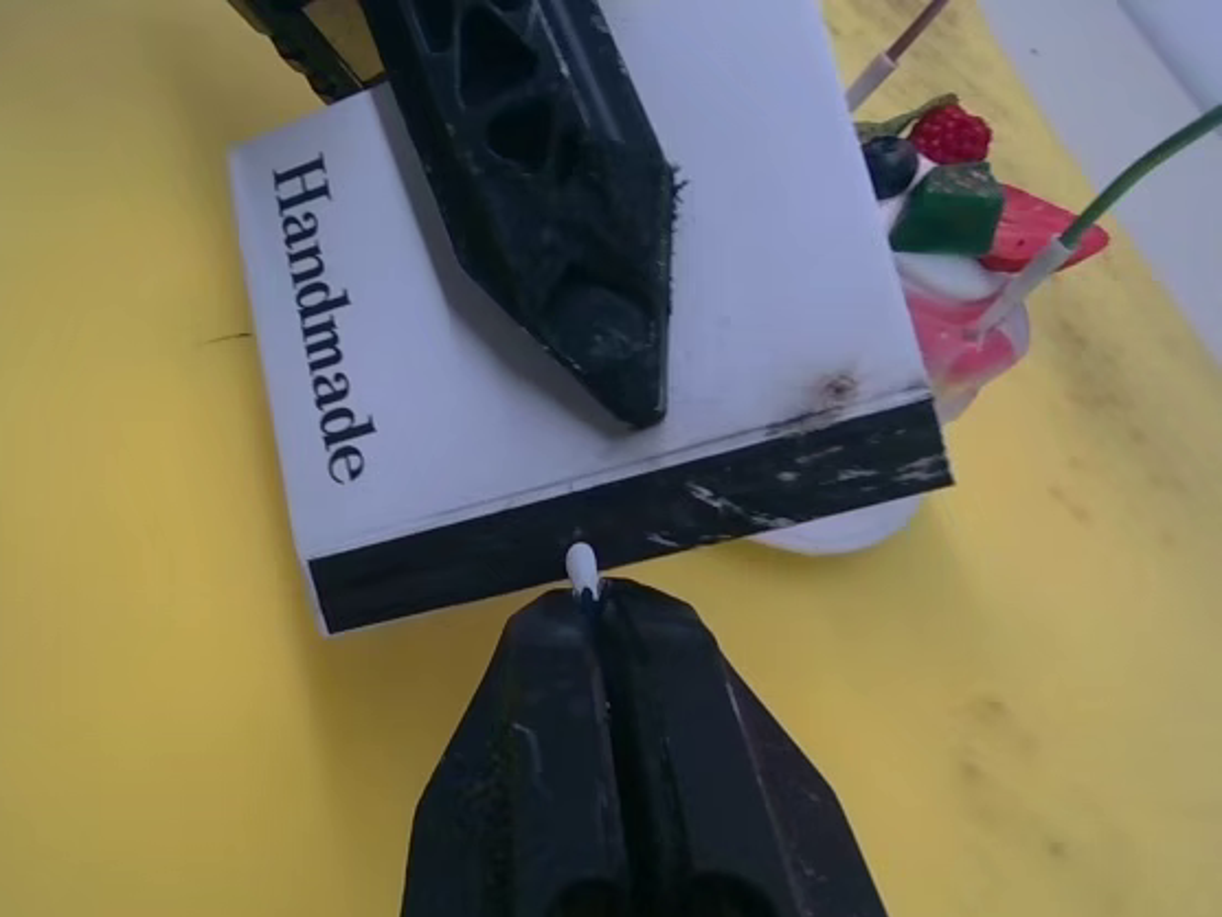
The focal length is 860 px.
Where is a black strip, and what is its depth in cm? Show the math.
Pixel: (632, 523)
Edges: (320, 605), (942, 441)
Apparent span = √((942 - 320)² + (605 - 441)²) = 643 px
True span ≈ 8.2 cm
Depth = focal length × true span / apparent span = 860 × 8.2 / 643 = 11.0 cm
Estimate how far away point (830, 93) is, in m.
0.103
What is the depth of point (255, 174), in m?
0.128
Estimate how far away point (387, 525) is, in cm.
11.7
